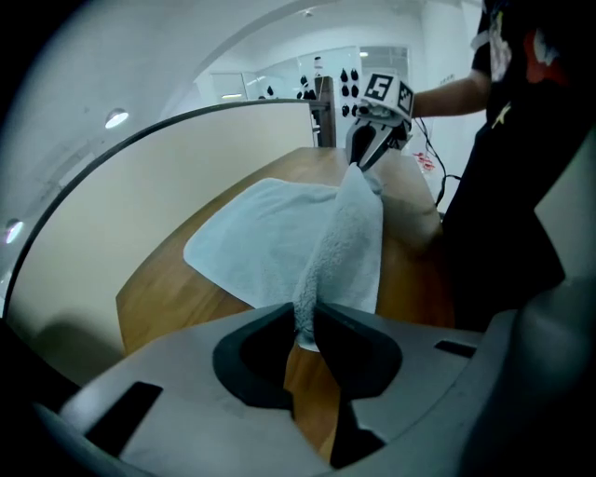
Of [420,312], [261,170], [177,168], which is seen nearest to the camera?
[420,312]

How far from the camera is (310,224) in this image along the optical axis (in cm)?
24.7

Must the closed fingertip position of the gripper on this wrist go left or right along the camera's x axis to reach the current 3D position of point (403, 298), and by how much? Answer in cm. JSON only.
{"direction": "right", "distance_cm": 11.9}

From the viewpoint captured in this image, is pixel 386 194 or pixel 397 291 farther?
pixel 386 194

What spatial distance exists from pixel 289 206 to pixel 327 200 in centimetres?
8.3

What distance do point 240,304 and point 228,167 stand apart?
1.464 feet

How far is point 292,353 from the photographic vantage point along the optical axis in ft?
0.399

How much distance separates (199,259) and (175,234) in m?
0.177

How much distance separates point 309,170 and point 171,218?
0.443 meters

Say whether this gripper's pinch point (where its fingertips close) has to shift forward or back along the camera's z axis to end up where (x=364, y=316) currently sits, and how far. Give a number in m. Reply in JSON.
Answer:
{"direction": "back", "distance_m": 0.036}

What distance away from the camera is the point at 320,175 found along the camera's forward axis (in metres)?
0.406

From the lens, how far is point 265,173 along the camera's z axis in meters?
0.484

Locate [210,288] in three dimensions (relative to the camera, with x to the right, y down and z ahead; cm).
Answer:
(-13.9, 8.1, 18.7)

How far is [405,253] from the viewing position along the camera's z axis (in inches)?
7.26

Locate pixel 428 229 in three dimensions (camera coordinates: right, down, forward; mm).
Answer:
(238, -12, 207)

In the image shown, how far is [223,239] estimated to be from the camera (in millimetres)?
251

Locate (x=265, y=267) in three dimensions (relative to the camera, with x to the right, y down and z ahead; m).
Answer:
(-0.051, 0.046, 0.197)

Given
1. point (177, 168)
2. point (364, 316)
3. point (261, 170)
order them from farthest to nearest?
point (261, 170)
point (177, 168)
point (364, 316)

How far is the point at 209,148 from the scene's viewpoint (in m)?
0.343

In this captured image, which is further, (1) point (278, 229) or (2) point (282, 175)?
(2) point (282, 175)

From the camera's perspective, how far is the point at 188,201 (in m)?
0.337

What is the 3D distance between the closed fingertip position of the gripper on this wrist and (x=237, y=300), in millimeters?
116

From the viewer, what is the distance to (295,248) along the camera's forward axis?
0.706ft

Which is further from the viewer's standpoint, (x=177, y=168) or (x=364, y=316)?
(x=177, y=168)

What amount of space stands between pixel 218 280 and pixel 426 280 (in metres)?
0.301

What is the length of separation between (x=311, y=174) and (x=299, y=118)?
0.527 metres

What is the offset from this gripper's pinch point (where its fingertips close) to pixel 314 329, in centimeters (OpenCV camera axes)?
(0.2, 1.8, -1.5)
